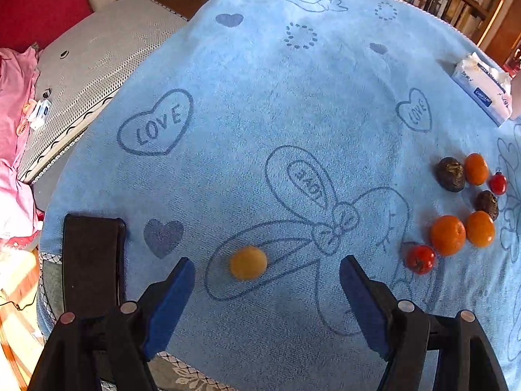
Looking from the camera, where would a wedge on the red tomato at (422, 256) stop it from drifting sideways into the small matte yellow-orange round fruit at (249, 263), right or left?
left
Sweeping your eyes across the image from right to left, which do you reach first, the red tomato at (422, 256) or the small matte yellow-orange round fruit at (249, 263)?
the red tomato
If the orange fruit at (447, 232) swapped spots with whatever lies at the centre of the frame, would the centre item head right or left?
right
